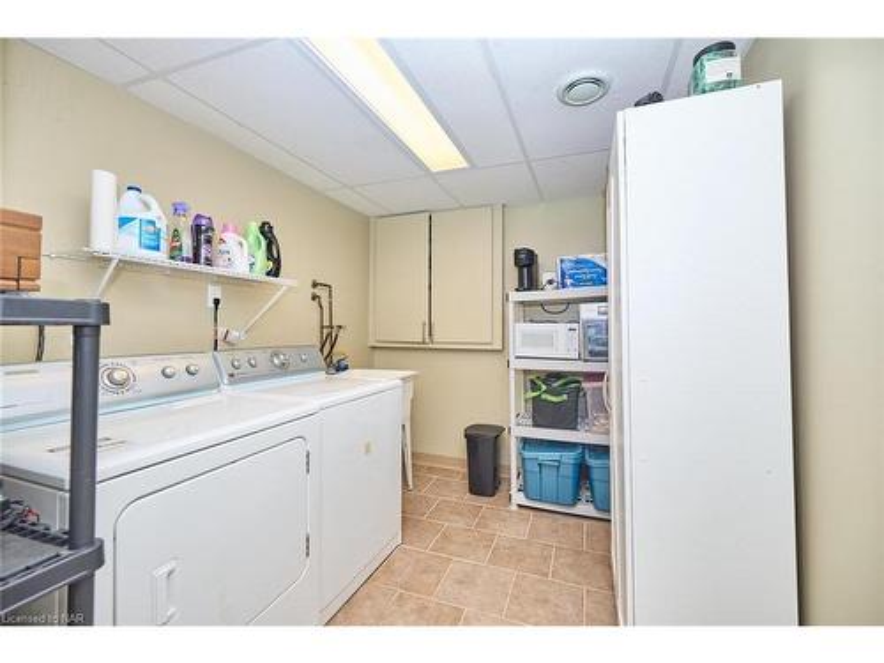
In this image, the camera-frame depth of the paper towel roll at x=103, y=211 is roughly 156 centimetres.
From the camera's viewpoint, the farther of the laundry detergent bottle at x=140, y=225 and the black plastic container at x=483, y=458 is the black plastic container.
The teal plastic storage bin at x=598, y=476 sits 247 centimetres from the camera.
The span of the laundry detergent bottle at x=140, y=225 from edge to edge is 18 centimetres.
